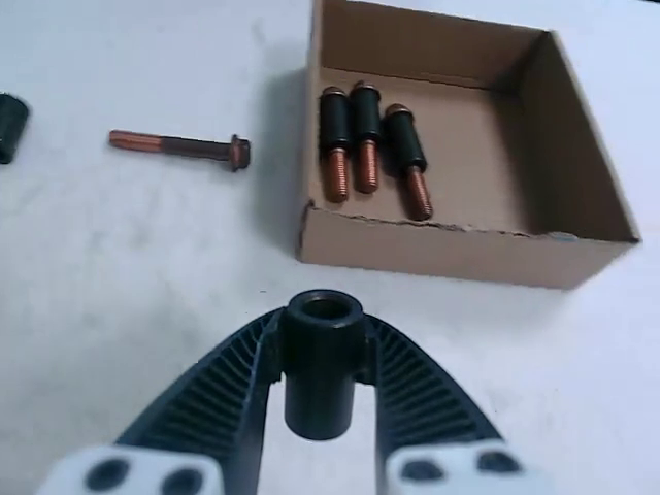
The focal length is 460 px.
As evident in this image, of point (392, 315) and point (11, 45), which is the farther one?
point (11, 45)

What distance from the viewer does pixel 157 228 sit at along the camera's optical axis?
0.230 metres

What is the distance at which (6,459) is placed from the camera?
0.171 metres

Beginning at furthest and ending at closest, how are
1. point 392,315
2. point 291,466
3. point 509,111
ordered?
point 509,111 > point 392,315 > point 291,466

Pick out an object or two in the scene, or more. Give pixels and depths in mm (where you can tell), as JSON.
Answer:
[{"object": "loose black sleeve", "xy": [9, 125]}, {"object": "loose copper bolt", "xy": [179, 145], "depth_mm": 246}, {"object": "cardboard box", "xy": [454, 248], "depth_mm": 212}]

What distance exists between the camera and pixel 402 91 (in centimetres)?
30.5

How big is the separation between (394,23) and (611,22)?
0.242 m

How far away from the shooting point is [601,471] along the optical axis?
20.4 centimetres

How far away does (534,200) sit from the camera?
10.83 inches

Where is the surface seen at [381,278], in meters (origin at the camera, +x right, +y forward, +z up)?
(0.021, 0.234, -0.016)

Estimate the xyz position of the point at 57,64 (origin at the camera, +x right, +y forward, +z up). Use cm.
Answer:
(-16.8, 27.6, 10.9)

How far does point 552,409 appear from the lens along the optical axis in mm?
215

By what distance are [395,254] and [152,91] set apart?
176 mm

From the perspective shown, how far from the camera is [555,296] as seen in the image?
0.812 ft

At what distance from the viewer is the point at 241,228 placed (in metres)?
0.237

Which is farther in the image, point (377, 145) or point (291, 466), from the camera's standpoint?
point (377, 145)

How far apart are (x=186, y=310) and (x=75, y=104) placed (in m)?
0.144

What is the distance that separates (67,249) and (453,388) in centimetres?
19.4
